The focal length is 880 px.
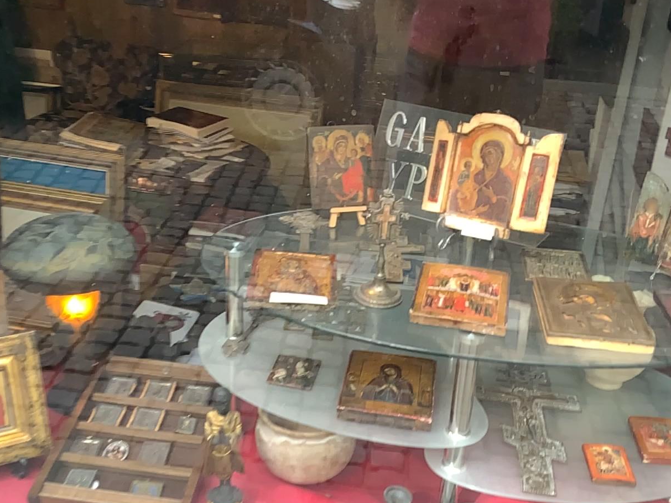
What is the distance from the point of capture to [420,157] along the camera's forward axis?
109 centimetres

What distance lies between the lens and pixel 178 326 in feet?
6.45

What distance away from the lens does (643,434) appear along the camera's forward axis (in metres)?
1.42

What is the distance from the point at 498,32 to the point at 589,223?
269mm

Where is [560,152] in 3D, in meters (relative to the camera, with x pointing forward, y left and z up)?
(1.07, -0.27, 0.12)

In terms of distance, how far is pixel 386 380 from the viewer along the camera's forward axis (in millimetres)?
1435

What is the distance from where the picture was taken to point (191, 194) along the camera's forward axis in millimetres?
1113

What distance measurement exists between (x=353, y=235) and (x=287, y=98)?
0.39 metres

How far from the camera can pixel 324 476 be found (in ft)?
4.97

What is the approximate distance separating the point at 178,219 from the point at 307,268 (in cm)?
30

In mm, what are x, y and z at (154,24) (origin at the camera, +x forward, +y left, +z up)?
(1026, 211, 264)

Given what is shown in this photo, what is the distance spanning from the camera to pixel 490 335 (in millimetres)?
1232

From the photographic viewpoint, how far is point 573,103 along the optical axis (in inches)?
40.8

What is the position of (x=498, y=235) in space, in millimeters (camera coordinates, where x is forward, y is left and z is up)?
(1155, -212, 20)

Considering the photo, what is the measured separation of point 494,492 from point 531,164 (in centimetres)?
58

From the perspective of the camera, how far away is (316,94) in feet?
3.44
